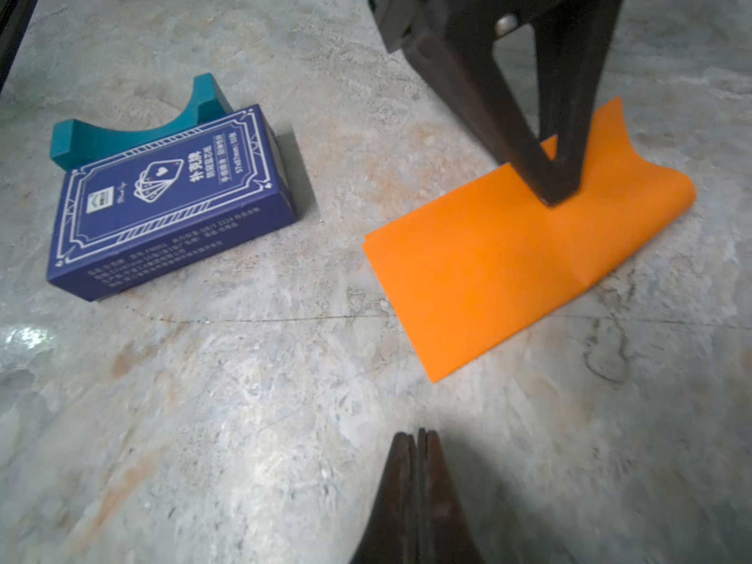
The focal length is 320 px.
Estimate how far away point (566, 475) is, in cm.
9.3
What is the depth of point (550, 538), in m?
0.09
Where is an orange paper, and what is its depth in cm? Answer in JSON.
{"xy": [486, 258], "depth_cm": 12.5}
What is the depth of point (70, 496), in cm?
10.5
